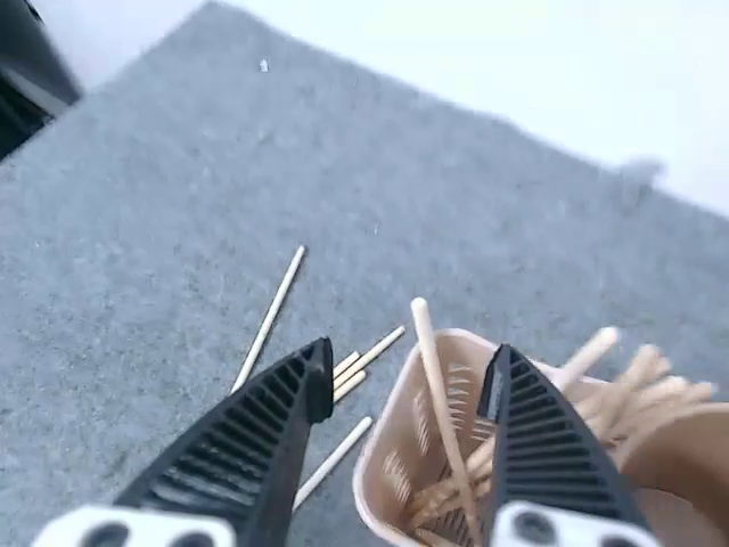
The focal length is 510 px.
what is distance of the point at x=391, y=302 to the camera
377 millimetres
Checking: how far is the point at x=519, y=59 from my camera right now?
377 millimetres
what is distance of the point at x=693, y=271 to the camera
361 millimetres
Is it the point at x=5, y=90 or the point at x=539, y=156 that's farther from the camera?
the point at x=5, y=90
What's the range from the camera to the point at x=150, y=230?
437 millimetres
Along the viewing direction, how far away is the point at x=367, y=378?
351 millimetres
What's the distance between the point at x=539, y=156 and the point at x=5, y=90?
1336 millimetres
